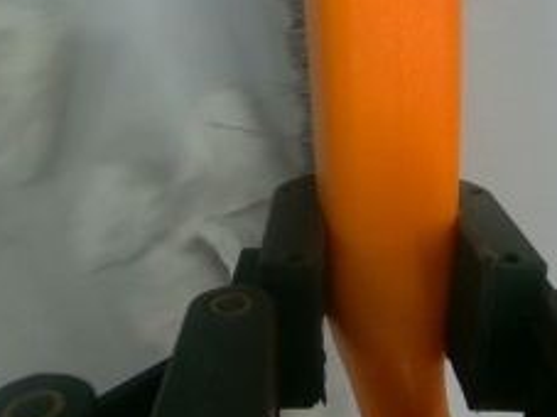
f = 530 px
Work out how far the spot at column 504, row 334 is from the camera's viewpoint. Report lengths in centimetres. Tell me briefly.
Answer: It's roughly 7.5 centimetres from the lens.
Distance from the spot at column 504, row 334 to the orange handle @ column 381, row 229? Report lengths in centimetres. Tell me briefly.
Answer: Straight line: 2.4 centimetres.
What's the depth of the orange handle @ column 381, row 229 in this frame? Report lengths in centimetres. Tell me briefly.
Answer: 8.5 centimetres from the camera.
Is the spot at column 185, row 23 less than 7 centimetres from the camera? Write 1 for yes and 0 for no.
Answer: 0
Which object has the greater depth, the spot at column 334, row 69 or the spot at column 253, row 65? Tell me briefly.
Answer: Probably the spot at column 253, row 65.
In this picture, how far from the camera is the spot at column 541, row 226? Report lengths in centimetres. Tell me briefly.
Answer: It's 15.9 centimetres away.
Tell which is farther away: the spot at column 430, row 246 or the spot at column 55, row 82. Tell me briefly.
Answer: That's the spot at column 55, row 82.
Estimate the real-world distance between the spot at column 334, row 69 and the spot at column 55, row 82. Report lengths in centimetres. Tell me briefly.
Answer: About 9.4 centimetres apart.
